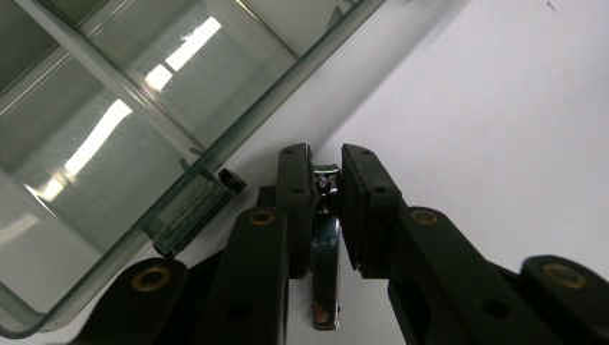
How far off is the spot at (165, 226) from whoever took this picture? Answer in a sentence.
The spot at (165, 226) sits 69 millimeters from the camera.
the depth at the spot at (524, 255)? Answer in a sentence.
The spot at (524, 255) appears at a camera distance of 121 millimeters.
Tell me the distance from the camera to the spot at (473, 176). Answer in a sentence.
Relative to the camera, the spot at (473, 176) sits at a depth of 118 millimeters.
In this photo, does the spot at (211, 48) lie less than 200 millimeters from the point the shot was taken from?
yes
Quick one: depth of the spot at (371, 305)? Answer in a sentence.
The estimated depth of the spot at (371, 305) from the camera is 111 millimeters.
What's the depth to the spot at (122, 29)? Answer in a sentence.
In camera coordinates, the spot at (122, 29) has a depth of 101 millimeters.
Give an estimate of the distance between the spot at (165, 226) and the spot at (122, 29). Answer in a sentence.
The segment joining the spot at (165, 226) and the spot at (122, 29) has a length of 73 millimeters.
